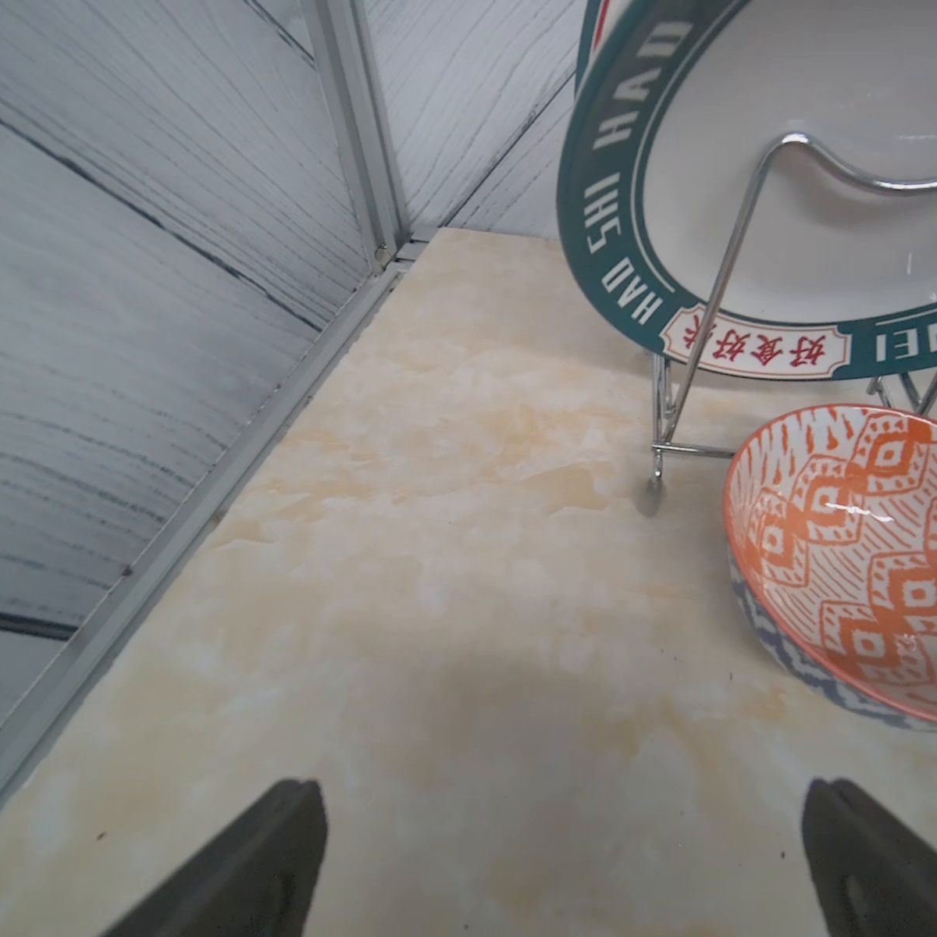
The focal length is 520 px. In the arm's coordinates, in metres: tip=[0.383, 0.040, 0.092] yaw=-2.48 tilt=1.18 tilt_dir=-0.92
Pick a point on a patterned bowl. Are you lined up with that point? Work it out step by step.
Patterned bowl: pixel (922, 580)
Where the gripper would land if lowered vertically: (544, 869)
Offset right in the picture ≈ 0.147 m
Offset up in the picture ≈ 0.086 m
Picture right, in the arm's axes = (cos(yaw), sin(yaw)) = (cos(-2.48), sin(-2.48)) = (-0.789, -0.614)
Picture up, in the arm's axes = (-sin(yaw), cos(yaw)) = (0.614, -0.789)
Move = offset right · picture right + offset up · picture up = 0.147 · (-0.789, -0.614) + 0.086 · (0.614, -0.789) = (-0.063, -0.158) m
Target = tip + move = (0.383, 0.040) + (-0.063, -0.158) = (0.320, -0.118) m
Distance to move = √((-0.063)² + (-0.158)²) = 0.170 m
Lined up (within 0.02 m)? 0.170 ≥ 0.02, so no
